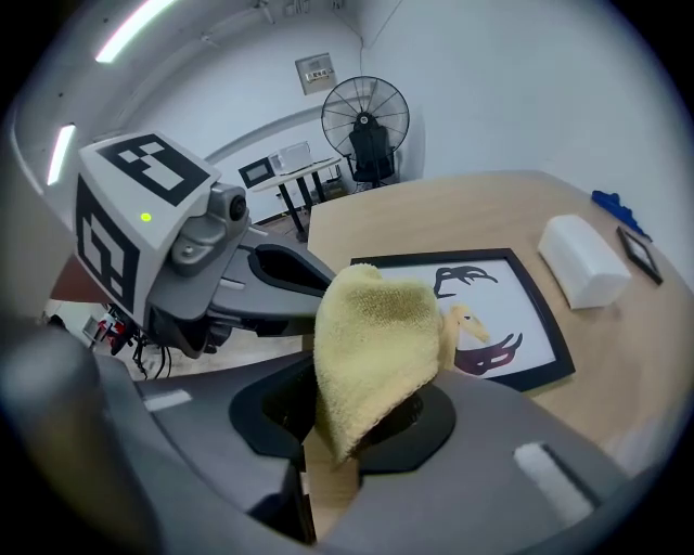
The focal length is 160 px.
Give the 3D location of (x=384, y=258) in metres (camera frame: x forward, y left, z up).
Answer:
(0.197, -0.045, 0.018)

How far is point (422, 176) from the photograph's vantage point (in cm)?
153.6

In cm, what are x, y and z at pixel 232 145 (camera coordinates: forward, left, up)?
(186.0, 180.9, 200.9)

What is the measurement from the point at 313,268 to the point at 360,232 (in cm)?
16.8

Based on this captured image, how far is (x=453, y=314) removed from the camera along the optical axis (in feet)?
0.423

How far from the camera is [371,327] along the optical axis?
8.0 centimetres

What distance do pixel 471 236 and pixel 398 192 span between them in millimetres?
235

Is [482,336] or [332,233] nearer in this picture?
[482,336]

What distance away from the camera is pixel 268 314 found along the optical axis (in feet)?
0.286

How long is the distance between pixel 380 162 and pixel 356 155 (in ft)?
1.859

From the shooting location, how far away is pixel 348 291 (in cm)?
8.8

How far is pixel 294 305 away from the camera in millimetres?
98

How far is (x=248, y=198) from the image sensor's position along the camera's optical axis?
94.99 inches

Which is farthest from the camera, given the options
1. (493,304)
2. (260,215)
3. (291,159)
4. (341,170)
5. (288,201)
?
(260,215)

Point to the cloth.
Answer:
(374,352)

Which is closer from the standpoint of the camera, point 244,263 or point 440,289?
point 244,263

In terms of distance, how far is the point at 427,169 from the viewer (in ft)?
4.556

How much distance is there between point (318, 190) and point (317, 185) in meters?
0.057
